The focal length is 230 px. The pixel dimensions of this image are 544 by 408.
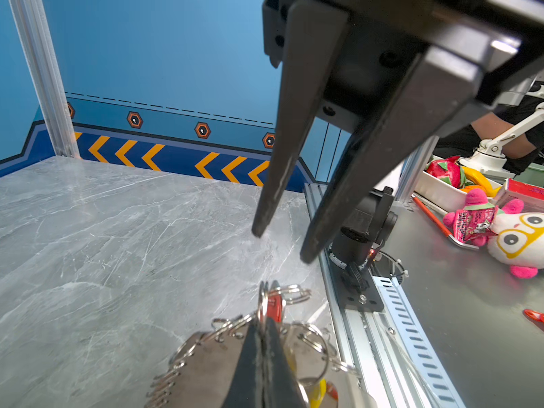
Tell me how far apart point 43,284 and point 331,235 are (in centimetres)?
40.3

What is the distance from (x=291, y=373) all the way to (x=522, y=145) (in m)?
1.448

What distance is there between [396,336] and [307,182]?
17.65 inches

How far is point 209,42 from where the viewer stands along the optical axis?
55.0 cm

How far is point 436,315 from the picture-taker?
0.371 m

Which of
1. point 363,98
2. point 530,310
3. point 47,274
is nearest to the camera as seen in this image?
point 363,98

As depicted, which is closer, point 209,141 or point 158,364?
point 158,364

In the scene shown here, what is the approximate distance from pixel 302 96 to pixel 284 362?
0.081 metres

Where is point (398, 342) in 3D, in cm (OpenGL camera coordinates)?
(17.1, -17.6, -32.3)

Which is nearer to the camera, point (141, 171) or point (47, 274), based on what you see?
point (47, 274)

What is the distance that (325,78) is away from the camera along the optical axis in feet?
0.266

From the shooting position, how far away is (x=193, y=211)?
49.2cm

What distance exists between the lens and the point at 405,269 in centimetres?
45.2

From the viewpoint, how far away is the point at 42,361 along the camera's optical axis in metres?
0.230

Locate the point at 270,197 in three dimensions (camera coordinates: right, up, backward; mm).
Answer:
(-1, 2, -91)

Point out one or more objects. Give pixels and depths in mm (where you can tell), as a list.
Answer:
- red-headed key (276, 306)
- red box (534, 197)
- plush toy (526, 240): 476 mm
- white tray (439, 190): 681 mm

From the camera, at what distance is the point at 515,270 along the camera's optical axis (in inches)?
19.15

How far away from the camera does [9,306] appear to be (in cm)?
26.7
